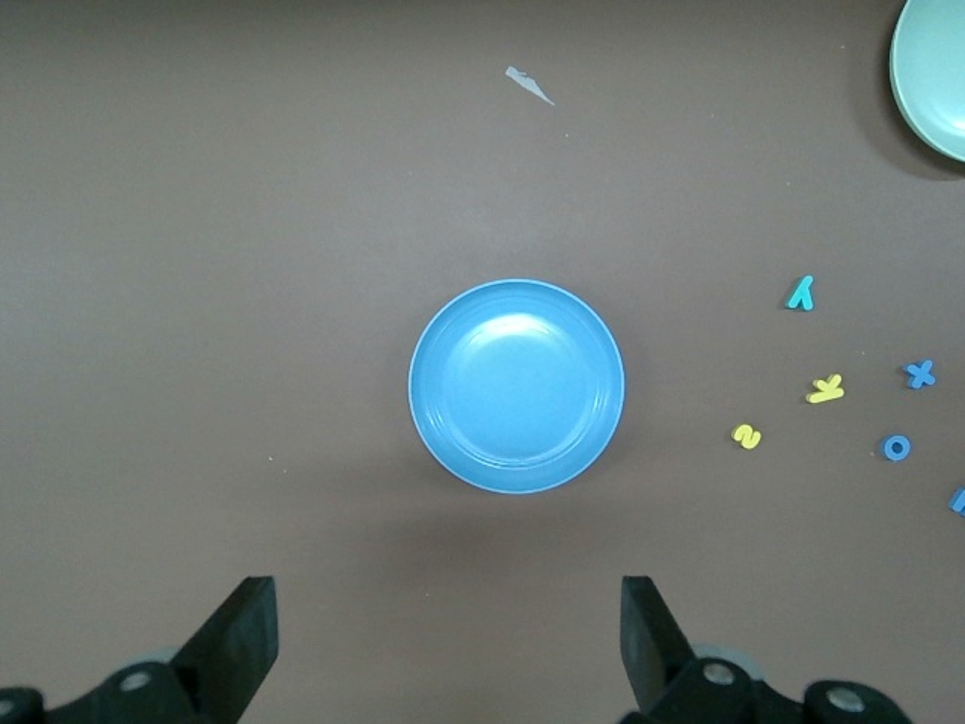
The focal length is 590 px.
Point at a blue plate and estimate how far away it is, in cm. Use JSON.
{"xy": [517, 368], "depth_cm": 55.1}
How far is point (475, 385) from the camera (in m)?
0.55
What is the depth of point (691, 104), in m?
0.54
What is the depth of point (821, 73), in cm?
54.2
